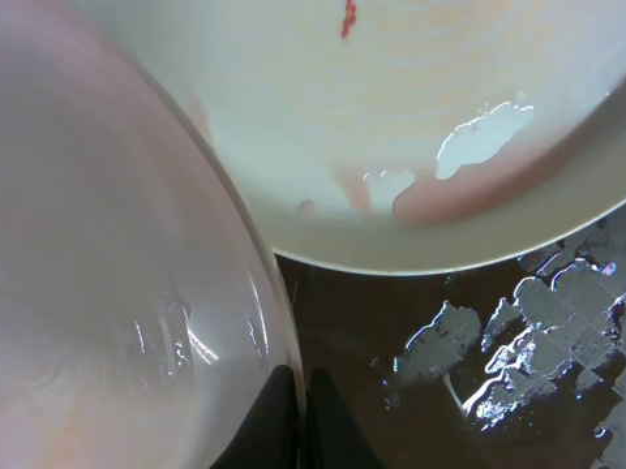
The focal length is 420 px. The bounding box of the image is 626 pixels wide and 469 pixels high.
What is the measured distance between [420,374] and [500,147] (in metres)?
0.082

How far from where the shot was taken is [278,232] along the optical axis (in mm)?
122

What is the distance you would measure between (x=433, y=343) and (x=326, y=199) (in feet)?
0.214

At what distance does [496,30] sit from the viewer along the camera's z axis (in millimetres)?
119

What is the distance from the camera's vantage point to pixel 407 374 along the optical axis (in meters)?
0.153

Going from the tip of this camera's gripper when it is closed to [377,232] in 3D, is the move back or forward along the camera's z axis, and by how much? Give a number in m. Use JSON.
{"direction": "forward", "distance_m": 0.035}

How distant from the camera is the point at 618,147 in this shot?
12.2 cm

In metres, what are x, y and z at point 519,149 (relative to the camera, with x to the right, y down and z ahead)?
(0.063, -0.026, 0.130)

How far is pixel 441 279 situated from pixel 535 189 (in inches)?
1.59

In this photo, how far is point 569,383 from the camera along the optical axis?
15.7 centimetres

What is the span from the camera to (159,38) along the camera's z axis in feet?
0.379

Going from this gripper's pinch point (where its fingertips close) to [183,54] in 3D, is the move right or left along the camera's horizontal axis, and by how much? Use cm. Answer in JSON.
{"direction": "left", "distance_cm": 3.3}

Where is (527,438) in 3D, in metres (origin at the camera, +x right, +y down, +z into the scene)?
(0.081, 0.077, 0.162)

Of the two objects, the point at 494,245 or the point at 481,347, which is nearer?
the point at 494,245

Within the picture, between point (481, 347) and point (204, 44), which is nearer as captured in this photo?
point (204, 44)

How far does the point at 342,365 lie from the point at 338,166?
71mm

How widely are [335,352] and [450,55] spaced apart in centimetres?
10.2

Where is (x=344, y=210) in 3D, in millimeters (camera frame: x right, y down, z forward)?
(10, -7, 131)

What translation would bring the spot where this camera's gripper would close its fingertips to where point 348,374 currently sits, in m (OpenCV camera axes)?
(0.016, 0.016, 0.057)

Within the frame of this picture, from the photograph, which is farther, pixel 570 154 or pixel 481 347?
pixel 481 347

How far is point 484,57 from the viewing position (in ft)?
0.400

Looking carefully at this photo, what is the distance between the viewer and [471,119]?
12.7 cm

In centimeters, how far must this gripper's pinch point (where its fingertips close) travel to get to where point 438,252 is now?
5.8

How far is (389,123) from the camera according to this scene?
127 millimetres

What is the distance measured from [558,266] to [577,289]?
0.012 m
